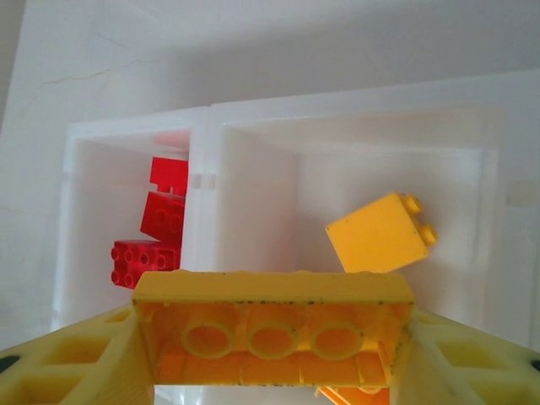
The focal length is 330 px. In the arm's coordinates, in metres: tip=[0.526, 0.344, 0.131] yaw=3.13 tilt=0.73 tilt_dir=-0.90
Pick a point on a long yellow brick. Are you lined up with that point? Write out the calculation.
Long yellow brick: at (272, 308)
Where the gripper would land if lowered vertically: (273, 321)
Offset right in the image ~ 0.009 m
Offset up in the image ~ 0.007 m
Image right, in the arm's axes = (cos(yaw), sin(yaw)) = (cos(3.13), sin(3.13)) = (-1.000, 0.012)
Image up, in the arm's axes = (-sin(yaw), cos(yaw)) = (-0.012, -1.000)
Move = offset right * image right + offset up * image up = 0.009 * (-1.000, 0.012) + 0.007 * (-0.012, -1.000) = (-0.009, -0.007) m
Goal = tip + move = (0.526, 0.344) + (-0.009, -0.007) = (0.517, 0.337) m
Length of the move = sqrt((-0.009)**2 + (-0.007)**2) = 0.011 m
Lined up (within 0.02 m)? 0.011 < 0.02, so yes
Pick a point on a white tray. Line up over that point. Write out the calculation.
White tray: at (210, 135)
Where the gripper would land if lowered vertically: (273, 321)
Offset right in the image ~ -0.051 m
Offset up in the image ~ 0.068 m
Image right, in the arm's axes = (cos(yaw), sin(yaw)) = (cos(3.13), sin(3.13)) = (-1.000, 0.012)
Image up, in the arm's axes = (-sin(yaw), cos(yaw)) = (-0.012, -1.000)
Move = offset right * image right + offset up * image up = -0.051 * (-1.000, 0.012) + 0.068 * (-0.012, -1.000) = (0.050, -0.069) m
Goal = tip + move = (0.526, 0.344) + (0.050, -0.069) = (0.576, 0.275) m
Length of the move = sqrt(0.050**2 + (-0.069)**2) = 0.085 m
Lined up already (within 0.02 m)? 0.085 >= 0.02, so no
